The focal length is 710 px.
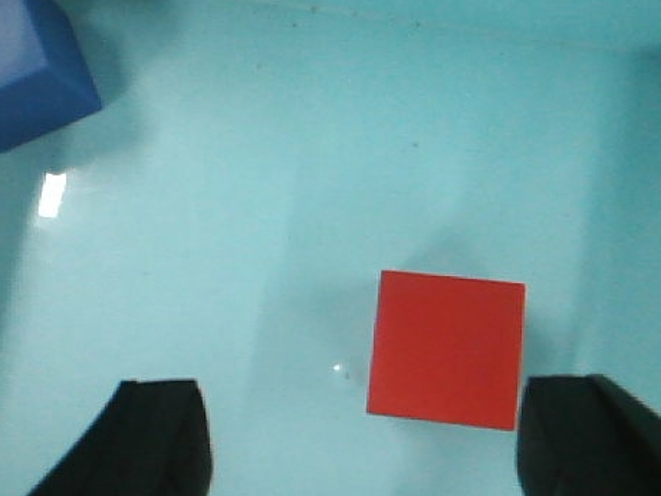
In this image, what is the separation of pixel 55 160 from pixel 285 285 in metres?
0.08

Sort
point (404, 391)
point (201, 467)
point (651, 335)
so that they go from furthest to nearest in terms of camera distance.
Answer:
1. point (651, 335)
2. point (404, 391)
3. point (201, 467)

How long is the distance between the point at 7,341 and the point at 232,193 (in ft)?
0.27

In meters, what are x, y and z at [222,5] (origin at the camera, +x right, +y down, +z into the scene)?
(-0.035, -0.078, 0.229)

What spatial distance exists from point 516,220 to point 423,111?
1.77 inches

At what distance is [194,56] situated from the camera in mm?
228

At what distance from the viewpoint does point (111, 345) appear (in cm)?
22.0

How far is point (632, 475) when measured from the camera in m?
0.09

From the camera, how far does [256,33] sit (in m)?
0.23

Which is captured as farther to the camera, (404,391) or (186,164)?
(186,164)

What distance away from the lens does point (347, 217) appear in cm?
22.0

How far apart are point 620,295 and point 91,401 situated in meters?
0.16

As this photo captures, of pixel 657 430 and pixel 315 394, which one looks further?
pixel 315 394

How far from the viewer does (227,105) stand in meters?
0.23

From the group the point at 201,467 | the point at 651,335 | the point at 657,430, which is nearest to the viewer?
the point at 657,430

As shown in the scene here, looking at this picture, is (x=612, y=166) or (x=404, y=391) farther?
(x=612, y=166)

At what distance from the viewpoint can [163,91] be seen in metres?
0.23

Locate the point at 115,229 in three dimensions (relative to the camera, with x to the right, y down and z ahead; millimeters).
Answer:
(-67, -6, 224)

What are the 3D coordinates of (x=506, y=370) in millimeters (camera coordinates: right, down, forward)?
(41, 28, 165)

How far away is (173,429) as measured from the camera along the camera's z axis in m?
0.10

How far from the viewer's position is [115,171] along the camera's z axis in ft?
0.74

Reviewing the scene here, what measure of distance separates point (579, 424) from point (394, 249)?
4.92 inches
